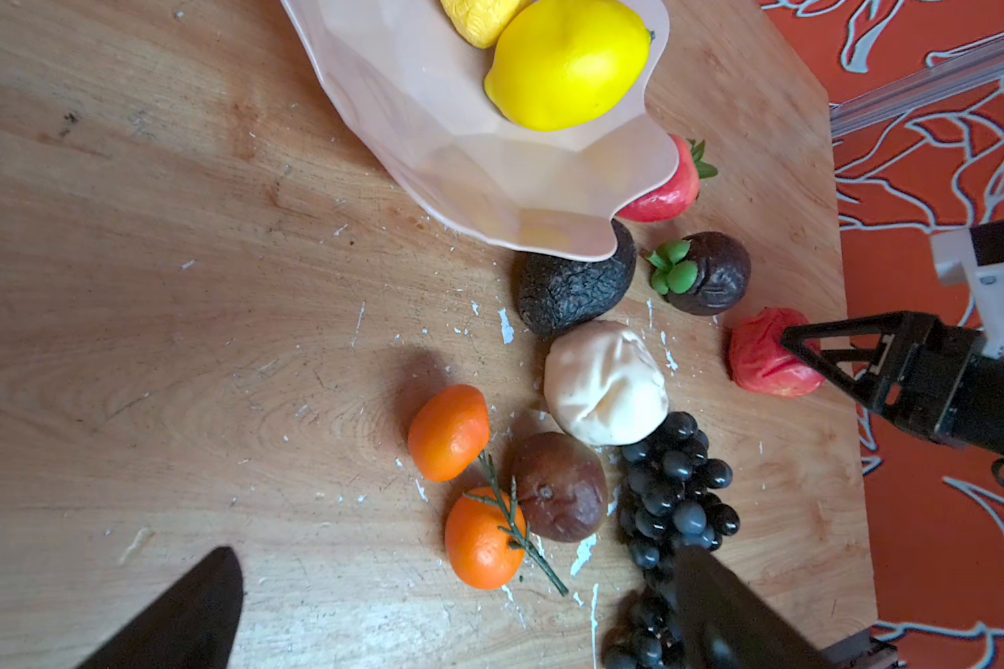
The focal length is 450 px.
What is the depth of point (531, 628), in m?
0.25
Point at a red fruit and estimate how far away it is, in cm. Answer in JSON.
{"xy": [655, 210], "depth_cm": 32.5}
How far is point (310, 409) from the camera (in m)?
0.20
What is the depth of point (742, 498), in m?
0.41
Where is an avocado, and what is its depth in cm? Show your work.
Location: (567, 291)
Edges: (517, 304), (635, 258)
Size in pixels = √((635 − 517)² + (304 − 258)²) = 127 px
Physical size ≈ 7.1 cm
Depth = focal length × physical size / size in pixels = 450 × 7.1 / 127 = 25.2 cm
